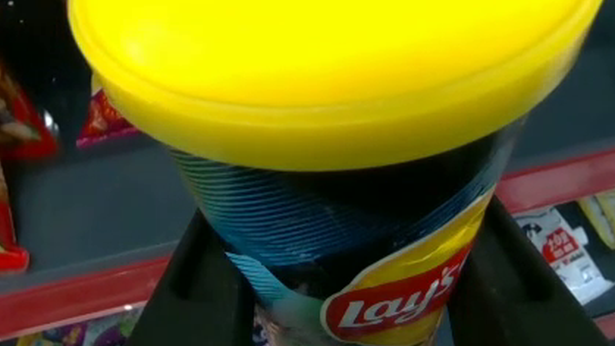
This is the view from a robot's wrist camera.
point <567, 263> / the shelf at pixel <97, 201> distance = 70 centimeters.
